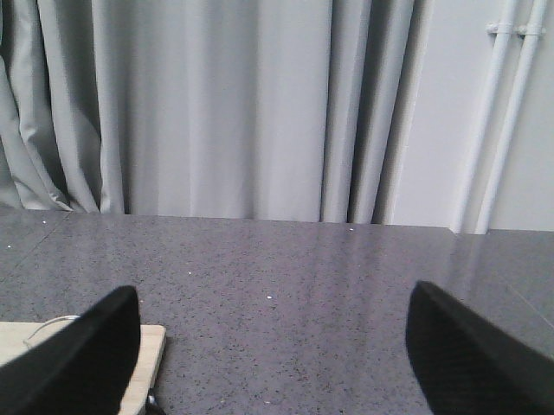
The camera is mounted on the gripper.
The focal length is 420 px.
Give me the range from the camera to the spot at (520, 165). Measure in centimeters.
74.9 centimeters.
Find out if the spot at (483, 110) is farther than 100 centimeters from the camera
Nope.
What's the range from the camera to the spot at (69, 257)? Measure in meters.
0.590 meters.
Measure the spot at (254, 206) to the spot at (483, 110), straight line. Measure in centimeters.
41.7 centimeters.
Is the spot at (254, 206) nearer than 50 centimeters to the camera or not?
Nope.
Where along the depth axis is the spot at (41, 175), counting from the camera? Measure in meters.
0.690 meters.
